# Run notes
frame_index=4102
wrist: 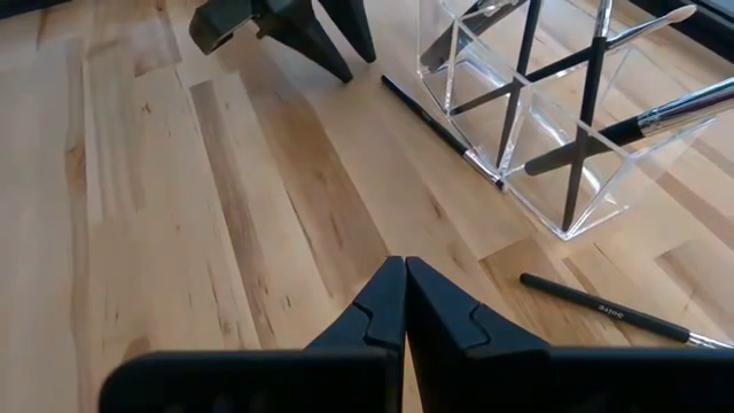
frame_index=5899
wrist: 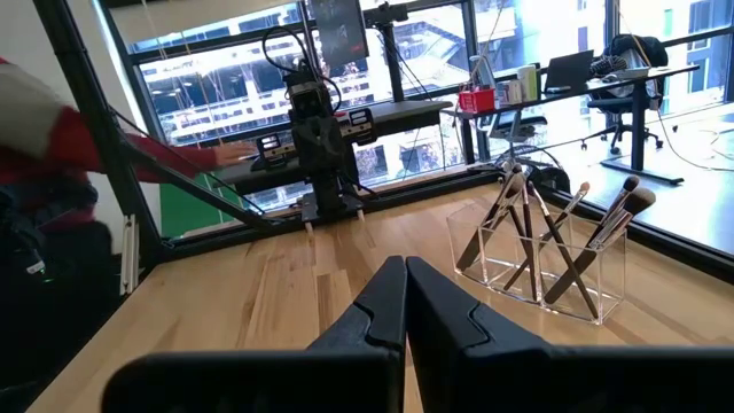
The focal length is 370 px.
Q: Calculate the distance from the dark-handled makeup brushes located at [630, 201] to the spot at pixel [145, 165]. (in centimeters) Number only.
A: 74
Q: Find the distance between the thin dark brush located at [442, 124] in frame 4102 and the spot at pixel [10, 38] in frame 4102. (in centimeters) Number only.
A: 45
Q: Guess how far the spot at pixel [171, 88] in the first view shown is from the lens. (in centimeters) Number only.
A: 32
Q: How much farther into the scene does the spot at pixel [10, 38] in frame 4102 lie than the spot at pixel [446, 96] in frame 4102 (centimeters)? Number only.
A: 9
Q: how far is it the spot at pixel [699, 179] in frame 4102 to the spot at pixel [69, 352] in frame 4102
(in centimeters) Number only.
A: 40
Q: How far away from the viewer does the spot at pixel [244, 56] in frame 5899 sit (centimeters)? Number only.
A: 324
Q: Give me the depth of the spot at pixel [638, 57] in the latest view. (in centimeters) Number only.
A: 294
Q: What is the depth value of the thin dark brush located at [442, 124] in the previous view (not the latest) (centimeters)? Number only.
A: 28
